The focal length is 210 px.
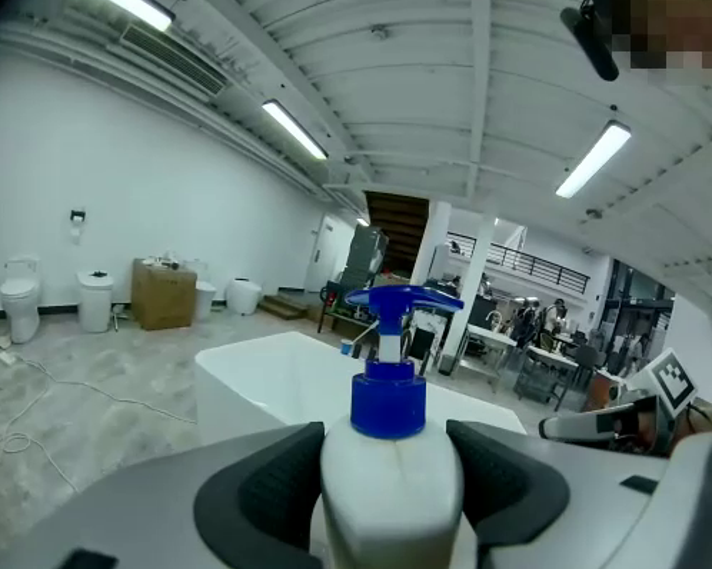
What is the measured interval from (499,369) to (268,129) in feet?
16.97

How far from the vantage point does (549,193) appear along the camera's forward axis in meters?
2.22

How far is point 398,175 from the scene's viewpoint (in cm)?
350.6

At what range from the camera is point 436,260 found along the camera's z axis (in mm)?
4487

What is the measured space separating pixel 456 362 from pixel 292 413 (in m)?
2.86

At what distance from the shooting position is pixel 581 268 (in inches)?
231.33

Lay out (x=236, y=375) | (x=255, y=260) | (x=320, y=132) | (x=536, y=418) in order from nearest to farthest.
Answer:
1. (x=236, y=375)
2. (x=536, y=418)
3. (x=320, y=132)
4. (x=255, y=260)

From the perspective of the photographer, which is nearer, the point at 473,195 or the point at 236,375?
the point at 236,375

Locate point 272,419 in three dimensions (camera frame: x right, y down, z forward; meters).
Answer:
(-0.272, 0.412, 0.582)

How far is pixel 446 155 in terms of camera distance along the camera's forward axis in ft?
8.39

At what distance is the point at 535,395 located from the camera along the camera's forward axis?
2398mm

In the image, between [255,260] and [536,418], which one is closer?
[536,418]

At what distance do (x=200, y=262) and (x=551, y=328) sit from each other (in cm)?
663.8

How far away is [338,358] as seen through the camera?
1226 millimetres

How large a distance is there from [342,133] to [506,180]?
7.531 ft

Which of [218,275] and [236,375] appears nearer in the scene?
[236,375]

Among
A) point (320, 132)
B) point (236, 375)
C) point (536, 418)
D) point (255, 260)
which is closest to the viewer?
point (236, 375)

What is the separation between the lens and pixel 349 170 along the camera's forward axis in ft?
12.30

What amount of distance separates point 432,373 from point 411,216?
3.00 metres

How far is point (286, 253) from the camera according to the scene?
4.64 metres

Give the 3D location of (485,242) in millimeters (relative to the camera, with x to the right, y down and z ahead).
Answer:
(1909, -678, 2898)

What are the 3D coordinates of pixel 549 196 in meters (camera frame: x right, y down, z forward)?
(2.639, -1.338, 2.272)

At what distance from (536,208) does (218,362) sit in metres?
4.17
